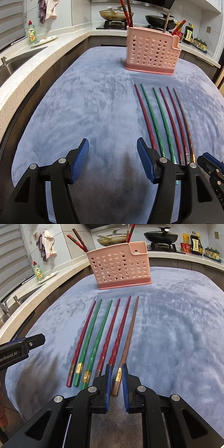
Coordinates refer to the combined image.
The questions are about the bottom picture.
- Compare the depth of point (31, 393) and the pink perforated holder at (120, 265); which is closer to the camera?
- Point (31, 393).
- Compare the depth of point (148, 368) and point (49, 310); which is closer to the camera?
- Point (148, 368).
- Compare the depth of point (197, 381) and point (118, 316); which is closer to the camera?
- Point (197, 381).
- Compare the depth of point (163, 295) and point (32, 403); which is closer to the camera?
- Point (32, 403).
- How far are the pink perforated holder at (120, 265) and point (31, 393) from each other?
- 39.1 cm.
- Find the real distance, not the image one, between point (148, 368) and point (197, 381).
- 7.5 cm.
